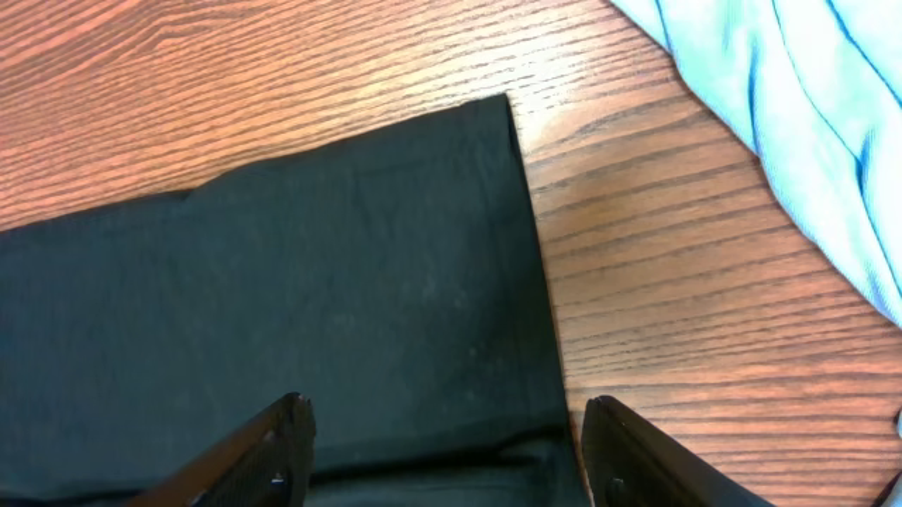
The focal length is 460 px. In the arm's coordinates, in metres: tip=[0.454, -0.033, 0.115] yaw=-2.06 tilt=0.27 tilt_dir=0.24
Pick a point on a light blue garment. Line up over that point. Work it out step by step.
Light blue garment: at (791, 62)
Where the gripper would land: (496, 271)
Error right in the picture ≈ 0.103 m
Error up in the picture ≈ 0.085 m
Picture right, in the arm's axes = (cos(yaw), sin(yaw)) = (cos(-2.06), sin(-2.06)) = (-0.470, -0.883)
Picture up, in the arm's axes = (-sin(yaw), cos(yaw)) = (0.883, -0.470)
Move = error right × picture right + error up × picture up = 0.103 × (-0.470, -0.883) + 0.085 × (0.883, -0.470) = (0.027, -0.131) m
Target = tip + move = (0.454, -0.033) + (0.027, -0.131) = (0.481, -0.164) m
Length of the move = √(0.027² + (-0.131)²) = 0.134 m
Lined up before moving (within 0.02 m)? 0.134 ≥ 0.02, so no
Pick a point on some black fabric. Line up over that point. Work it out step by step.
Black fabric: at (330, 276)
Where the gripper would land: (496, 271)
Error right in the picture ≈ -0.081 m
Error up in the picture ≈ -0.008 m
Picture right, in the arm's axes = (cos(yaw), sin(yaw)) = (cos(-2.06), sin(-2.06)) = (-0.470, -0.883)
Picture up, in the arm's axes = (-sin(yaw), cos(yaw)) = (0.883, -0.470)
Move = error right × picture right + error up × picture up = -0.081 × (-0.470, -0.883) + (-0.008) × (0.883, -0.470) = (0.031, 0.075) m
Target = tip + move = (0.454, -0.033) + (0.031, 0.075) = (0.485, 0.042) m
Length of the move = √(0.031² + 0.075²) = 0.081 m
Lined up before moving (within 0.02 m)? 0.081 ≥ 0.02, so no
